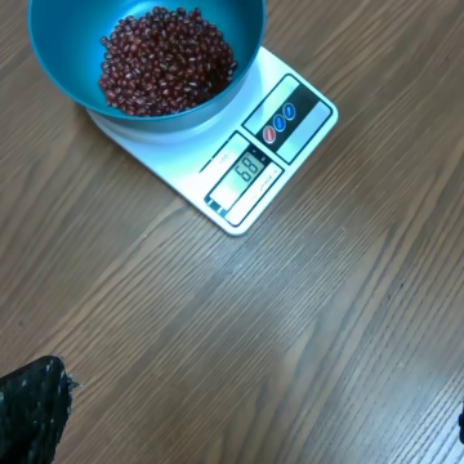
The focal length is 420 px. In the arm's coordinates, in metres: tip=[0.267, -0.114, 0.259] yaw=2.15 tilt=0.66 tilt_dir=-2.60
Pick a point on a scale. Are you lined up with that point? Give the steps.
Scale: pixel (227, 161)
Spot straight below the gripper: (260, 335)
Error right in the image ≈ -0.032 m
Error up in the image ≈ 0.146 m
Image right, in the arm's axes = (cos(yaw), sin(yaw)) = (cos(2.15), sin(2.15)) = (-0.547, 0.837)
Image up, in the arm's axes = (-sin(yaw), cos(yaw)) = (-0.837, -0.547)
Move = error right × image right + error up × image up = -0.032 × (-0.547, 0.837) + 0.146 × (-0.837, -0.547) = (-0.105, -0.107) m
Target = tip + move = (0.267, -0.114) + (-0.105, -0.107) = (0.162, -0.221) m
Distance to move = √((-0.105)² + (-0.107)²) = 0.150 m
Lined up (within 0.02 m)? 0.150 ≥ 0.02, so no
